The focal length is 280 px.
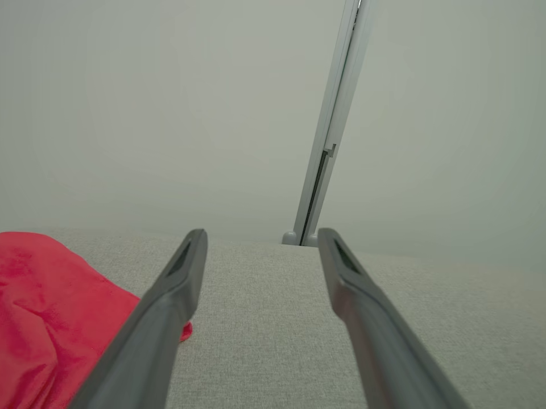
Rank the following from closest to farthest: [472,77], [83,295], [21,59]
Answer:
1. [83,295]
2. [21,59]
3. [472,77]

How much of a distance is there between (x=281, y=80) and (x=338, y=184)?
298 mm

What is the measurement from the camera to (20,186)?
2.137 feet

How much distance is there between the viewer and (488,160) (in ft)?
2.584

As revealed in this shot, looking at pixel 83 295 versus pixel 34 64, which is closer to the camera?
pixel 83 295

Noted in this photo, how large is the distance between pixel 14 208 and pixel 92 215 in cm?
19.1

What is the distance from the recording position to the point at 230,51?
62.0 centimetres

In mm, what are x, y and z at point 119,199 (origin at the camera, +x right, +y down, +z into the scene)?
(-388, -12, 697)

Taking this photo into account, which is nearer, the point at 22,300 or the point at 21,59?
the point at 22,300

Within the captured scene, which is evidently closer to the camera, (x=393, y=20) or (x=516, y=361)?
(x=516, y=361)

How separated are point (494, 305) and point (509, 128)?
23.55 inches

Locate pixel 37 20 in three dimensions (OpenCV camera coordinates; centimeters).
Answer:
(-47.6, -37.5, 54.6)

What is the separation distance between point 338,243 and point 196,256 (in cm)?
4.7

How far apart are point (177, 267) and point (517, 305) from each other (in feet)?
1.827

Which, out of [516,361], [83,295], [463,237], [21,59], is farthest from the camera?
[463,237]

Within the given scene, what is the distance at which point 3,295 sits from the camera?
0.733 feet

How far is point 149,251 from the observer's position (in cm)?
37.4

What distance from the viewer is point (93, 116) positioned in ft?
2.041

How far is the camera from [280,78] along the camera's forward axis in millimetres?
652

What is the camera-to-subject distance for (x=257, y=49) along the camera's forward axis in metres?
0.625

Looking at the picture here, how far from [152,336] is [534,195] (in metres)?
1.154

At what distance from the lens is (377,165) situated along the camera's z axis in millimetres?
752

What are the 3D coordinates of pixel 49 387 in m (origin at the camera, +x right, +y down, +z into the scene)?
(-0.148, 0.121, 0.170)
